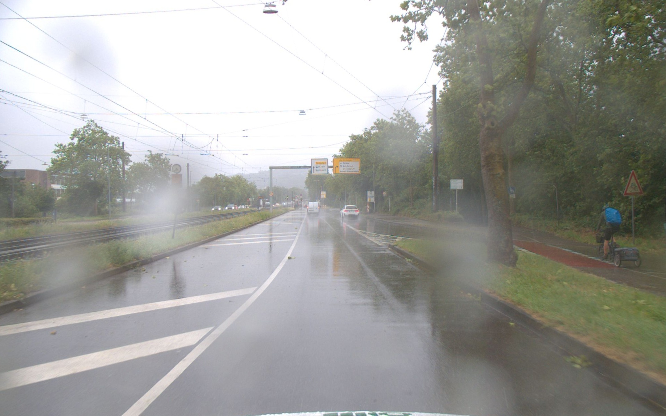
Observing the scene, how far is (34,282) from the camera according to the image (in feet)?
29.2

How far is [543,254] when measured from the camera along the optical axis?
17961 mm

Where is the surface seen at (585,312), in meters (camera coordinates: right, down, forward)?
(3.08, 1.28, 6.96)

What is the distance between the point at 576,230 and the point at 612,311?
24.8 meters

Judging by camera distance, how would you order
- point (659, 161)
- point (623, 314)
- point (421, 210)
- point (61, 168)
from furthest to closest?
1. point (61, 168)
2. point (421, 210)
3. point (659, 161)
4. point (623, 314)

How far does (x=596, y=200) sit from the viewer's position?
104 feet

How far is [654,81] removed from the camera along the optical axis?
23.4 m

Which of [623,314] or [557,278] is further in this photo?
[557,278]

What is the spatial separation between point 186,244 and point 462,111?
3908cm

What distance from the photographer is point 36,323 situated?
279 inches

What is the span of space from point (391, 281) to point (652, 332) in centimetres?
6843

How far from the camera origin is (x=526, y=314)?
24.7 feet

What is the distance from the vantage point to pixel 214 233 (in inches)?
997

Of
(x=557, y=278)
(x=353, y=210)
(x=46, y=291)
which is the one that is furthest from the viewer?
(x=353, y=210)

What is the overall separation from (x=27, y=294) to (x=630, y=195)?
22.9 m

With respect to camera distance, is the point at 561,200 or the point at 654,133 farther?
the point at 561,200

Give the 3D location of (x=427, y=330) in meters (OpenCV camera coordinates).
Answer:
(1.11, 1.48, 6.94)

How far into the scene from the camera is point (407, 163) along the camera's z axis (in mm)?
59674

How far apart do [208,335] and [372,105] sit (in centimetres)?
6832

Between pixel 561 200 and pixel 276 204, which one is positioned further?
pixel 276 204

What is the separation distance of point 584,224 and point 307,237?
46.4 meters

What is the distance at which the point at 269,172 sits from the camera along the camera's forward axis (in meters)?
73.8

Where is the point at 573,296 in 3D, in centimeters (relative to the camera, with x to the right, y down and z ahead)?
(346, 129, 824)
